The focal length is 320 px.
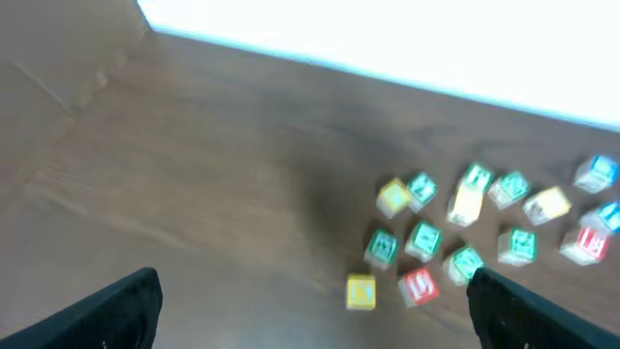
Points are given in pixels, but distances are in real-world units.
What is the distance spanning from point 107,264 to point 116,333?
0.381m

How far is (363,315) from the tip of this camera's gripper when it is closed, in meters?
0.303

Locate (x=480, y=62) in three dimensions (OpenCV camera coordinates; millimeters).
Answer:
(235, -159, 440)

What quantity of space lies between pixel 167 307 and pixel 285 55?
426mm

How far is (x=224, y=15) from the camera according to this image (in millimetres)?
513

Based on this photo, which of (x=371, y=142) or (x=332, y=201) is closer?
(x=332, y=201)

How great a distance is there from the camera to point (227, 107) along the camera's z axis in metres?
0.499

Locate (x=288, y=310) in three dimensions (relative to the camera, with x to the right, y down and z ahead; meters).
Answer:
(-0.029, 0.157, 0.365)

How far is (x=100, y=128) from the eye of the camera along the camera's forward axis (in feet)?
1.576

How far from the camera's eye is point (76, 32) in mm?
452

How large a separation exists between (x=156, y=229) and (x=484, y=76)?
1.665 feet

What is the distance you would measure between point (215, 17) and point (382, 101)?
0.311 metres

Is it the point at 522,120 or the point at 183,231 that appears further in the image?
the point at 522,120

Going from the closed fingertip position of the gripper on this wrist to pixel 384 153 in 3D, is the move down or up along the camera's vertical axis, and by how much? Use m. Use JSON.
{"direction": "up", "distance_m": 0.066}

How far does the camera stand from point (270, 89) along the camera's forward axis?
516 mm

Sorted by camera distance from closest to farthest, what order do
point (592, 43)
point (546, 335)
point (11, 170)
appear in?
point (546, 335), point (592, 43), point (11, 170)

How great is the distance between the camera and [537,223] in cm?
41.2

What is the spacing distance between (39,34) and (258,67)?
11.59 inches

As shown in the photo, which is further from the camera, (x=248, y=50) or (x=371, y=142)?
(x=248, y=50)

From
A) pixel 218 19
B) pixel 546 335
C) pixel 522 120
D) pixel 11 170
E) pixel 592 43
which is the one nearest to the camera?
pixel 546 335

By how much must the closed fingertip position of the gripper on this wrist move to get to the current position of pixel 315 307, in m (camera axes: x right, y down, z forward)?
(0.003, 0.121, 0.272)

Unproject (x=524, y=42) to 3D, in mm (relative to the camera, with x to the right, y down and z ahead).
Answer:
(268, -169, 394)

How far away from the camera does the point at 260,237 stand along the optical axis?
0.404 m

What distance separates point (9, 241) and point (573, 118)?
0.817 metres

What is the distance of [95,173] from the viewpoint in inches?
17.52

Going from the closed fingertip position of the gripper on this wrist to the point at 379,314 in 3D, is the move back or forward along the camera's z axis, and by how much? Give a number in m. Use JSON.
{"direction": "forward", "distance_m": 0.269}

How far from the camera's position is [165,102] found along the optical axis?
503 mm
